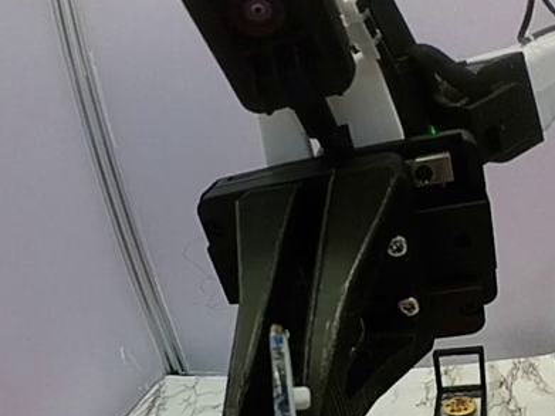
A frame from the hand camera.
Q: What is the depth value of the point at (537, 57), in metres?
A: 0.263 metres
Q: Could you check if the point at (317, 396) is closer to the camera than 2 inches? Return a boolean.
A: false
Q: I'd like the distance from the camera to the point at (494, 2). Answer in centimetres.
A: 56.0 centimetres
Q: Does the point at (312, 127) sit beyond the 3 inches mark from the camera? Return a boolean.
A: true
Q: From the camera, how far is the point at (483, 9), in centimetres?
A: 56.8 centimetres
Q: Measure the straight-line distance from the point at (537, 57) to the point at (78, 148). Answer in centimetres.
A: 75.3 centimetres
